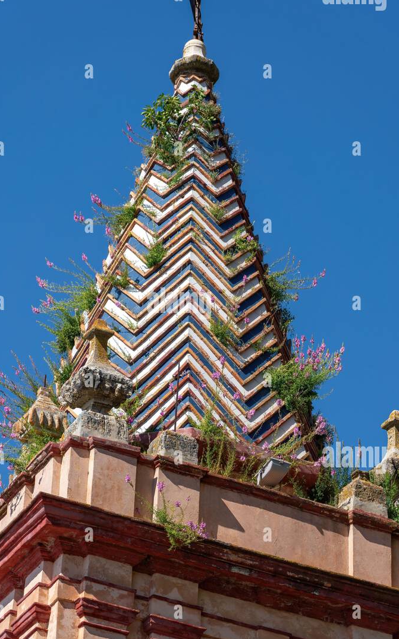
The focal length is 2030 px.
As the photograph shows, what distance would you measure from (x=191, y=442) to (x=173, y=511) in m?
0.98

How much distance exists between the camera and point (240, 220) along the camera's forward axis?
87.3 ft

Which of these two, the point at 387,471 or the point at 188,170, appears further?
the point at 188,170

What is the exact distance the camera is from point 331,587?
814 inches

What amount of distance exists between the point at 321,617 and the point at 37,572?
120 inches

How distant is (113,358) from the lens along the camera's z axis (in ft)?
78.4

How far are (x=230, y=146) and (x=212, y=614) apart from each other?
30.4 feet

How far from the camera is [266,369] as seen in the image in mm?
24225

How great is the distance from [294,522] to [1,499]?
10.3ft

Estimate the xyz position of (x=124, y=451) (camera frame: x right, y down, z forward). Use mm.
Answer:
(-758, 1332, 20502)

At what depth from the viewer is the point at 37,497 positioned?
1957cm

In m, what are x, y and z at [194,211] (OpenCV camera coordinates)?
(-0.07, -1.40, 26.29)

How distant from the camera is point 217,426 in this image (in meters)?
22.2

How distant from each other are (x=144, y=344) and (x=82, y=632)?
5.57m

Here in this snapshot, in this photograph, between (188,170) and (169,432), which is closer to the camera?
(169,432)

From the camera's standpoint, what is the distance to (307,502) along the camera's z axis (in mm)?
21423

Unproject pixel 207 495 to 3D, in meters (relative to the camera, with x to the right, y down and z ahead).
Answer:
(0.08, 1.82, 20.98)

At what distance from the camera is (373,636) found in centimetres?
2084

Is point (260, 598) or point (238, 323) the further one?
point (238, 323)

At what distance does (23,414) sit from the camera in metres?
23.0

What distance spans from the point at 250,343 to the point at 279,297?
5.09 ft
